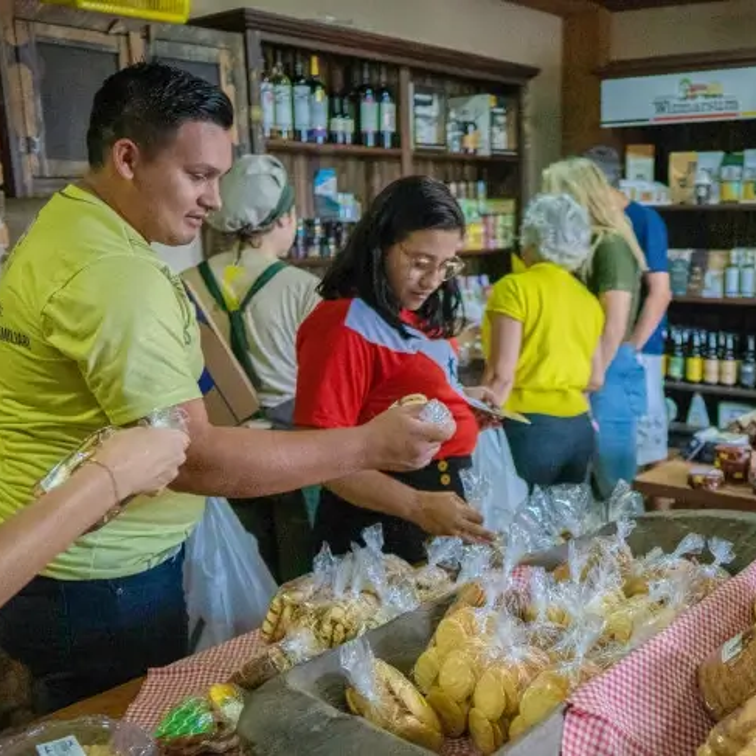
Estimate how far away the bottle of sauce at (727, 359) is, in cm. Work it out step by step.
Edges: (729, 333), (728, 386)
Real size ≈ 29.0 cm
Apparent size = √((729 - 728)² + (386 - 333)²) = 53 px
Focal length ≈ 960 px
Distance = focal length · real size / apparent size = 960 · 29.0 / 53 = 525.3 cm
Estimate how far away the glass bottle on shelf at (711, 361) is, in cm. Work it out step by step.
Edges: (711, 331), (711, 384)
Real size ≈ 29.6 cm
Apparent size = 384 - 331 = 53 px
Distance = focal length · real size / apparent size = 960 · 29.6 / 53 = 536.2 cm
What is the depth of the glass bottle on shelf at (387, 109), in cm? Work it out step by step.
Edges: (384, 70), (387, 148)
Real size ≈ 36.9 cm
Apparent size = √((387 - 384)² + (148 - 70)²) = 78 px
Distance = focal length · real size / apparent size = 960 · 36.9 / 78 = 454.2 cm
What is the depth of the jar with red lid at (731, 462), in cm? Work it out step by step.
Edges: (737, 438), (737, 482)
Real size ≈ 12.8 cm
Apparent size = 482 - 438 = 44 px
Distance = focal length · real size / apparent size = 960 · 12.8 / 44 = 279.3 cm
